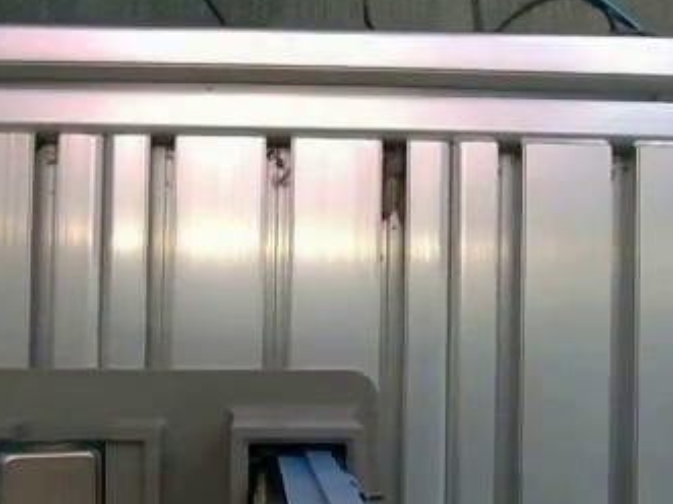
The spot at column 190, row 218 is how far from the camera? 0.28 m
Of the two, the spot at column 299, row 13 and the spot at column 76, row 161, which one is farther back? the spot at column 299, row 13
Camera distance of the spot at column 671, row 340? 0.29 m
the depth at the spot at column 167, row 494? 0.25 m
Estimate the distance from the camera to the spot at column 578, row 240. 0.29 m
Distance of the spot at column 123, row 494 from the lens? 0.25 m
